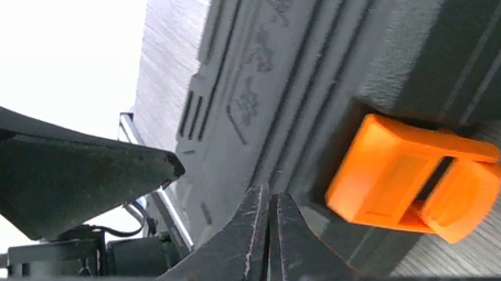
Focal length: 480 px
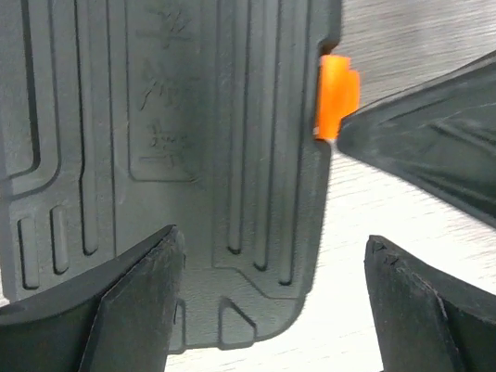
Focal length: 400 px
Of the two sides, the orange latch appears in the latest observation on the right.
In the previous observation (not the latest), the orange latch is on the right.
